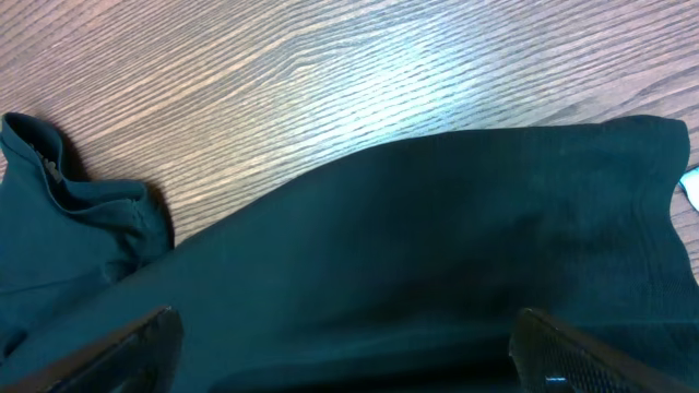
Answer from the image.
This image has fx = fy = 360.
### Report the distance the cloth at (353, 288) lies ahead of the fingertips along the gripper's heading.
Around 11.5 centimeters to go.

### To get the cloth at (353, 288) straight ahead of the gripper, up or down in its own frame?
Go down.

